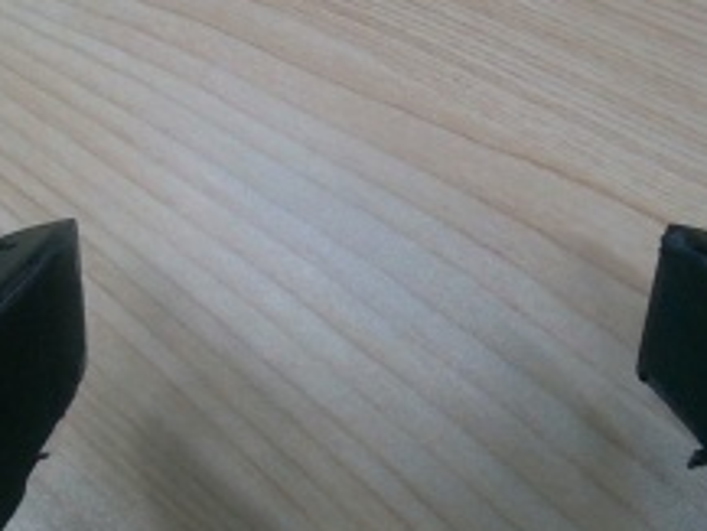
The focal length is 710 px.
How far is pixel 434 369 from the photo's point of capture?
11.8 centimetres

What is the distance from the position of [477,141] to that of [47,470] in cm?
9.8

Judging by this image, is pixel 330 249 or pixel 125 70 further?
pixel 125 70

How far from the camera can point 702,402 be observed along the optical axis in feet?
0.29

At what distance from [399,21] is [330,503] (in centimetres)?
10.7

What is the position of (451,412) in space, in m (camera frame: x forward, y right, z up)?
(0.115, 0.015, -0.023)

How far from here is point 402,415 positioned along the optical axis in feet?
0.38

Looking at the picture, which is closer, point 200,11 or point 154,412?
point 154,412

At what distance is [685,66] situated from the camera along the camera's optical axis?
0.500ft

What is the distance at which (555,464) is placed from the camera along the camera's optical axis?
111 mm

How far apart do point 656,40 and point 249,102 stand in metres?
0.09

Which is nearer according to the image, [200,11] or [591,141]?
[591,141]

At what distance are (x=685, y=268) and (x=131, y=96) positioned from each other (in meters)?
0.11

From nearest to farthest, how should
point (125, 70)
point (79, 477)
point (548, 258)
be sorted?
point (79, 477) < point (548, 258) < point (125, 70)

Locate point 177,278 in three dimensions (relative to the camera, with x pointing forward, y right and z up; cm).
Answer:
(12.6, -3.2, -0.2)

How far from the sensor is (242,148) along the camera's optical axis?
0.14 meters

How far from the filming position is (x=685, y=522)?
0.11m

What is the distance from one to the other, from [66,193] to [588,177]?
0.332ft

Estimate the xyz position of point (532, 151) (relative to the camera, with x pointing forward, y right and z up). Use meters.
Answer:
(0.141, 0.035, 0.022)

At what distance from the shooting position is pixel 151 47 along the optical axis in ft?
0.51

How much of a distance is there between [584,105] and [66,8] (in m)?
0.12

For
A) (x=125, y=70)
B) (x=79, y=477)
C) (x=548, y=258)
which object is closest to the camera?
(x=79, y=477)

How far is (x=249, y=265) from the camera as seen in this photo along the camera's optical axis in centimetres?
12.8
